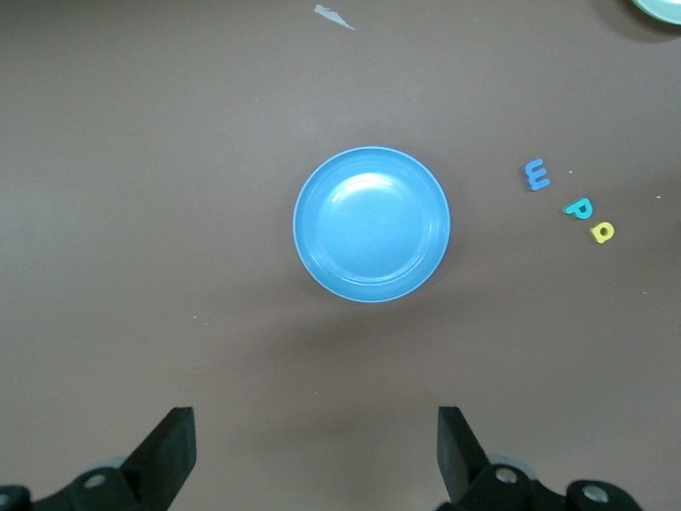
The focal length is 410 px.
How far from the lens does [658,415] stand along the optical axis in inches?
23.05

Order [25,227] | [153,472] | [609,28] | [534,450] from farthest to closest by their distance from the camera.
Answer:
[534,450] → [25,227] → [609,28] → [153,472]

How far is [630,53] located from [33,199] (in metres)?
0.79

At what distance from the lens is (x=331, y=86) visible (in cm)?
51.5

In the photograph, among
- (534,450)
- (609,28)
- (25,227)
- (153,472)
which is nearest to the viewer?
(153,472)

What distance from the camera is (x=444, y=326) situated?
1.860 ft

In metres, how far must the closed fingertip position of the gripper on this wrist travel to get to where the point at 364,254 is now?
0.39

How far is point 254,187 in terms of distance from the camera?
53.8cm

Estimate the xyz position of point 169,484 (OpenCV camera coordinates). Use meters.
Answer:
(-0.055, 0.071, 0.129)

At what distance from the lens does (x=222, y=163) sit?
533mm

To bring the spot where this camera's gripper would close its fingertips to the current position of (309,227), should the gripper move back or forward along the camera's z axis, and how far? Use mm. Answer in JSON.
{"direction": "forward", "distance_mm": 367}

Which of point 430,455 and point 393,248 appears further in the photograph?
point 430,455

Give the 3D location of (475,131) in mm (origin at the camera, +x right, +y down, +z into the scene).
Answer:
(167, -163, 522)

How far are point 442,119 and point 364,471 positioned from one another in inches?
19.95

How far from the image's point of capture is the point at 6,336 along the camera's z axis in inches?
22.83

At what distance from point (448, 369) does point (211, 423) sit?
351 millimetres

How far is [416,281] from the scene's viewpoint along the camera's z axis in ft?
1.76

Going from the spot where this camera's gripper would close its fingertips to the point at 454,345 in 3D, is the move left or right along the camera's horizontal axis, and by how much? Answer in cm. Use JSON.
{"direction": "right", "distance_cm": 16.4}

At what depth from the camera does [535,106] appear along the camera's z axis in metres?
0.52

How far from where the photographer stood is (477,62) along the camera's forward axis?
0.51 meters

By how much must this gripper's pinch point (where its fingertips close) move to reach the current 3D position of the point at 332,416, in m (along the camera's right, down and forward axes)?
(-0.006, 0.164, 0.429)

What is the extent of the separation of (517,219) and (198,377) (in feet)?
1.61

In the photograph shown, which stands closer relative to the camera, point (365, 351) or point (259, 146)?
point (259, 146)

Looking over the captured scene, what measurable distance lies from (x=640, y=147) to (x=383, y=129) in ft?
1.08

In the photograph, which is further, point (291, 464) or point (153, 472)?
point (291, 464)

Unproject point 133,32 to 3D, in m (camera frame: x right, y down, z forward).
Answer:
(-0.261, -0.282, 0.506)

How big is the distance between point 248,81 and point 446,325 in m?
0.41
